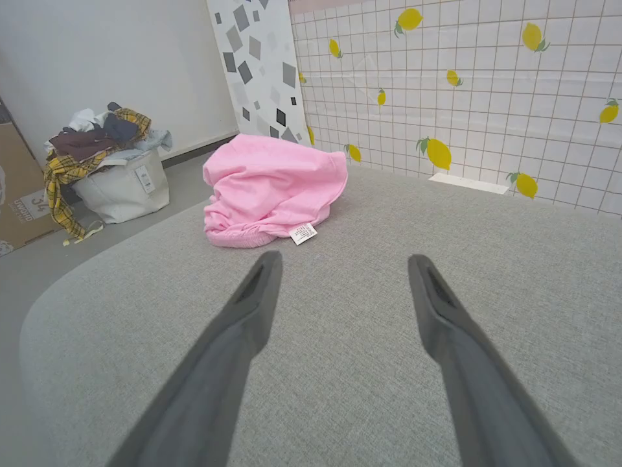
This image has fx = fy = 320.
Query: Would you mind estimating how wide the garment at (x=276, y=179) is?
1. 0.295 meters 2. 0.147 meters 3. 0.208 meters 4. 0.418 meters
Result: 2.
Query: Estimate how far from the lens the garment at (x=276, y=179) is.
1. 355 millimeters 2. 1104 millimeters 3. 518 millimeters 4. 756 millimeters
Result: 1.
